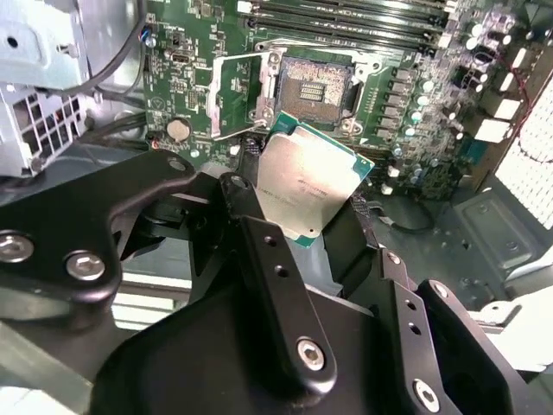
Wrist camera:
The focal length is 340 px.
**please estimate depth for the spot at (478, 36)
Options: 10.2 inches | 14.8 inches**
10.2 inches

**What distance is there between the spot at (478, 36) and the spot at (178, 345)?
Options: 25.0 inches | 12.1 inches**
12.1 inches

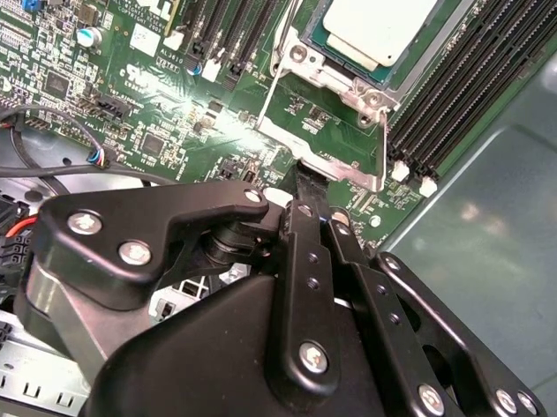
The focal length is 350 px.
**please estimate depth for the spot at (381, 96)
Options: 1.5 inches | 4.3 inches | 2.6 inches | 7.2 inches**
7.2 inches

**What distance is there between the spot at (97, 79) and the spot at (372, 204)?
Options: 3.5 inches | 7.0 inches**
7.0 inches

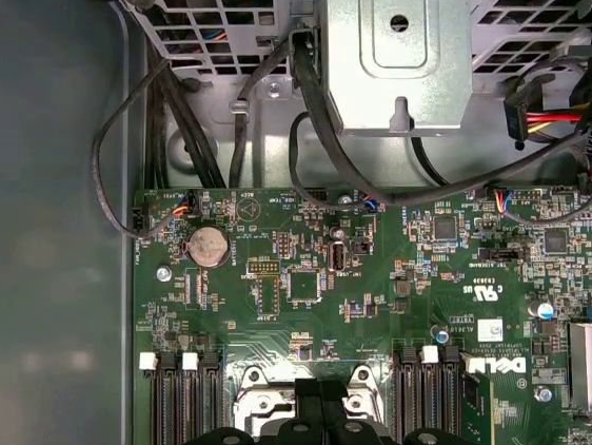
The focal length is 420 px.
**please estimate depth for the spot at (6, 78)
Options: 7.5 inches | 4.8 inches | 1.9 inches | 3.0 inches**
4.8 inches

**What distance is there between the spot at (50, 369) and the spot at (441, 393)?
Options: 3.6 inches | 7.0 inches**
7.0 inches

